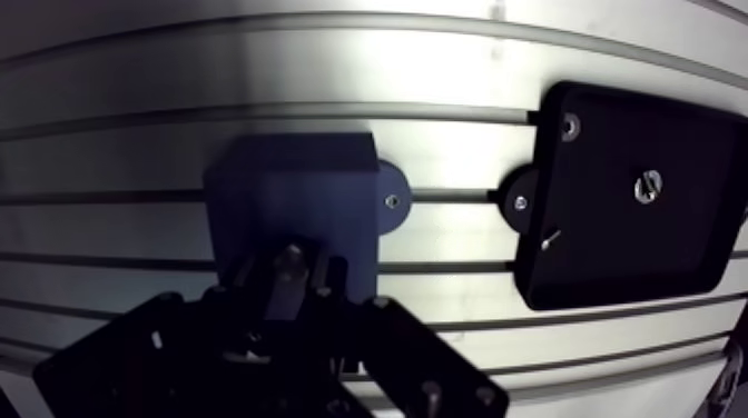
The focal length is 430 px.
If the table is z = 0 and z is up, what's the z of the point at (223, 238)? About 7.0 cm
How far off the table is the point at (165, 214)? About 0.0 cm
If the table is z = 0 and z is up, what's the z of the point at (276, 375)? About 16.1 cm
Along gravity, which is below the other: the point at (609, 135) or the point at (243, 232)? The point at (609, 135)
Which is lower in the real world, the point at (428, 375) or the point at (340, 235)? The point at (340, 235)
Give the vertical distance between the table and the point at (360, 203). About 7.0 cm
